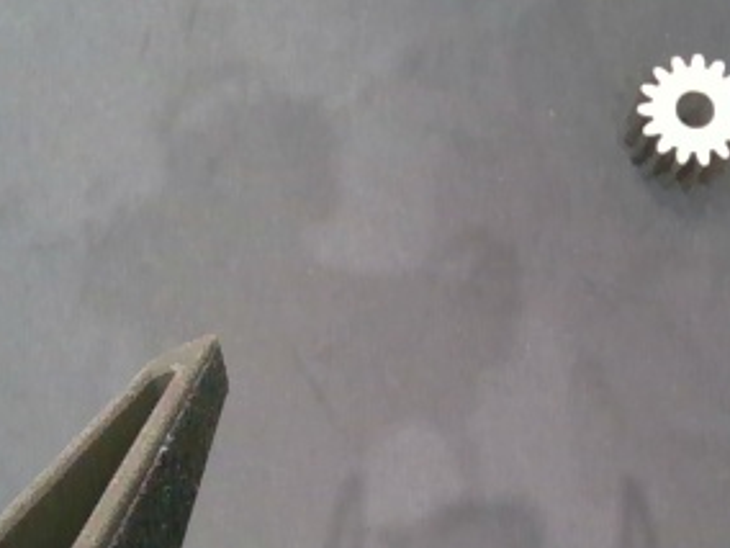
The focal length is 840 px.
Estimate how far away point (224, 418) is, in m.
0.308
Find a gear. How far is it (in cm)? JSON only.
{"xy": [690, 122], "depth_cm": 31.7}
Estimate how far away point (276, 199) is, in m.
0.321
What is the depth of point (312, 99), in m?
0.326
